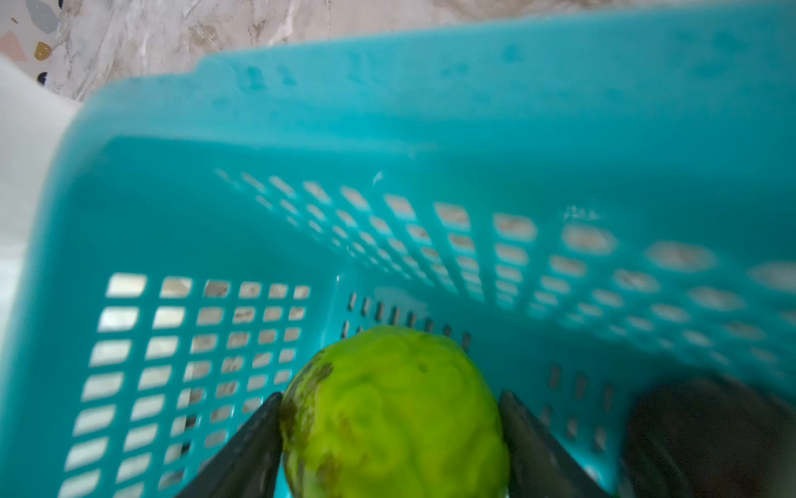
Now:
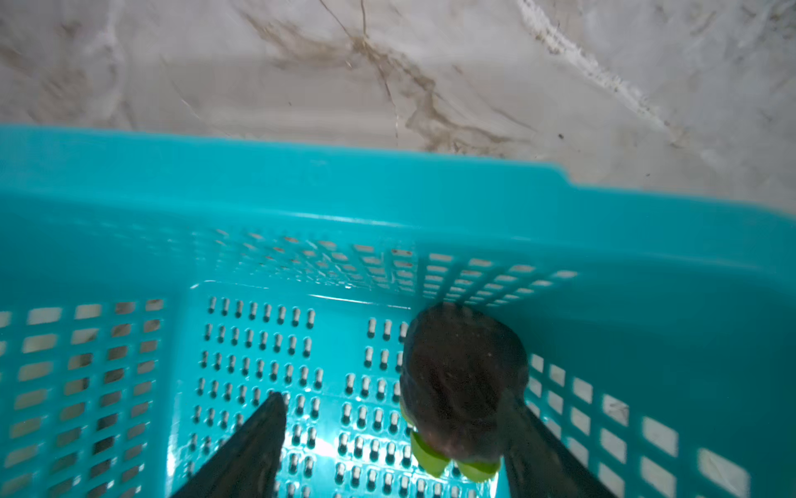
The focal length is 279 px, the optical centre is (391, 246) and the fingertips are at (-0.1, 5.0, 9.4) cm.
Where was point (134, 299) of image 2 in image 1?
[285, 284]
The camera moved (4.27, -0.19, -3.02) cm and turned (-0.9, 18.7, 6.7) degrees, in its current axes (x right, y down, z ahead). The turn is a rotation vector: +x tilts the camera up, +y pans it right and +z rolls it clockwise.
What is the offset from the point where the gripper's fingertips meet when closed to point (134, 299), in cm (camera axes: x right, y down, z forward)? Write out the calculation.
Match in image 1: (285, 284)
Lens distortion: small
Corrected for the turn = (285, 284) rotated by (0.9, -18.7, -6.7) degrees = (168, 308)
Disparity in x = 168 - 134 = 34 px
Pixels from centre = 168 - 391 = -223 px
Depth = (focal length * move right - pixels from centre * move ahead) / disparity = (279 * 4.27 - (-223) * (-3.02)) / 34 = (1191.33 - 673.46) / 34 = 517.87 / 34 = 15.2 cm
Right of the camera: about -14.0 cm
Down from the camera: about 2.7 cm
Offset = (right, down, depth) - fingertips = (-14.0, 2.7, 15.2) - (-0.1, 5.0, 9.4) = (-13.9, -2.3, 5.8) cm
Between the fingers? no
